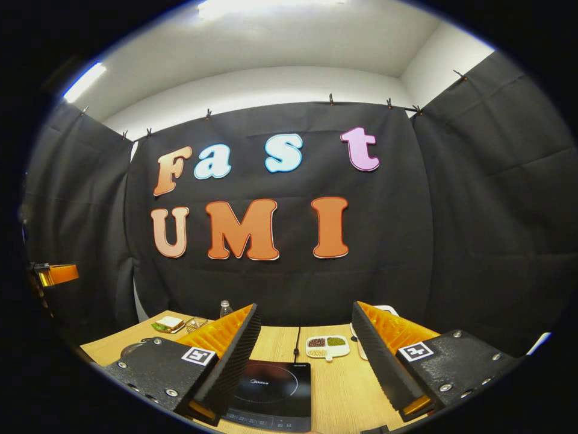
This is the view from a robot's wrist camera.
Prompt: For this photo, is point (172,182) or point (450,214) closer to the camera?
Response: point (450,214)

Prompt: From the camera, how far is point (196,320)?
Response: approximately 63.0 centimetres

Prompt: Now determine: point (392,231) or point (403,96), which is farther from the camera?
Response: point (403,96)

Prompt: For the log: distance between point (451,241) and point (196,320)?
Response: approximately 122.1 centimetres

Prompt: Estimate how far from the lens point (297,221) is.
Response: approximately 87.5 centimetres

Prompt: Estimate how far from the lens point (451,241) is.
Response: approximately 66.2 centimetres

